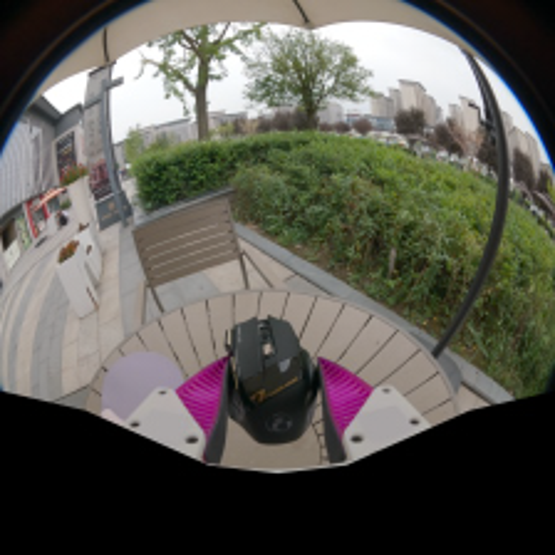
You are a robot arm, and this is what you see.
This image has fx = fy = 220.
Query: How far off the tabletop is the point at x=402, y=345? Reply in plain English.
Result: It's 0.000 m up.
